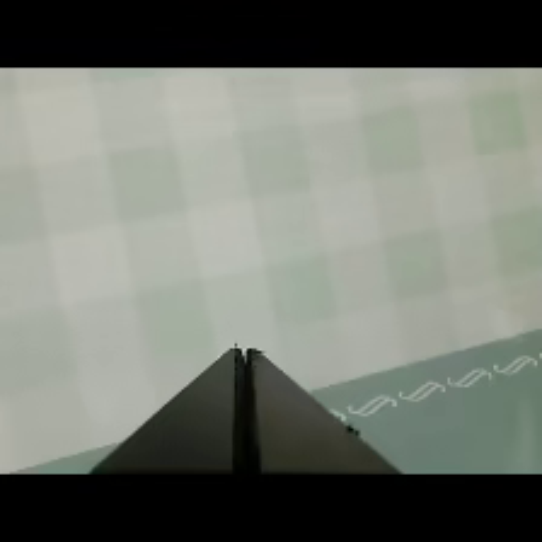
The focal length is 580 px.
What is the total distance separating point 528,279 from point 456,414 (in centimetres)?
10.3

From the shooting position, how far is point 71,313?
0.321 m

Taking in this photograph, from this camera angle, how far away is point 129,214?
1.080 feet

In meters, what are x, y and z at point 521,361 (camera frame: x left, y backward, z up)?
(-0.177, -0.382, -0.054)

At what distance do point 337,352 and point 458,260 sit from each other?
101 millimetres

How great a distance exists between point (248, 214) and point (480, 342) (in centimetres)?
17.3

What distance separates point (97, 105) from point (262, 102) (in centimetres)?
9.6

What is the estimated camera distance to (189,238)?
1.104 feet

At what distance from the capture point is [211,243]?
0.339 meters

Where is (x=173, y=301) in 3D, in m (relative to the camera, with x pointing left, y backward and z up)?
(0.046, -0.333, -0.012)

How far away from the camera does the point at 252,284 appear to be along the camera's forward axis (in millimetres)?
344

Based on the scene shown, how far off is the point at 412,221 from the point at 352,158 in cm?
5.6

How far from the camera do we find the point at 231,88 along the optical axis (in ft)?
1.128

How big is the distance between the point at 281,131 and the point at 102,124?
105mm

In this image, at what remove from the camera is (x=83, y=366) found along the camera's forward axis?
321mm

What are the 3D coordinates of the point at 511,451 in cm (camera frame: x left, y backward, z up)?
(-16.8, -37.8, -11.1)

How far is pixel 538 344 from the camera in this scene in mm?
385

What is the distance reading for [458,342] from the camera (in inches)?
14.67
